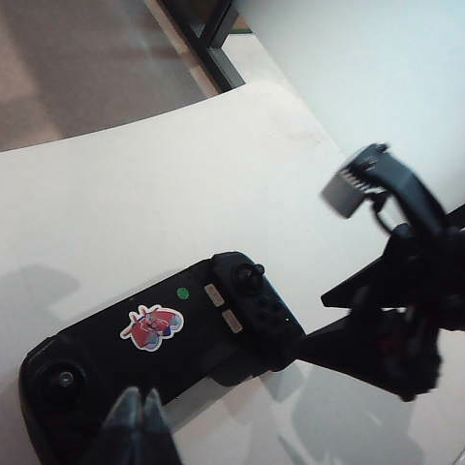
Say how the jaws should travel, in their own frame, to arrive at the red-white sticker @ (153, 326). Left 1.5 centimetres, then down 14.4 centimetres, then forward 19.2 centimetres
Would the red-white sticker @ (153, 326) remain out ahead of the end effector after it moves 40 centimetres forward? No
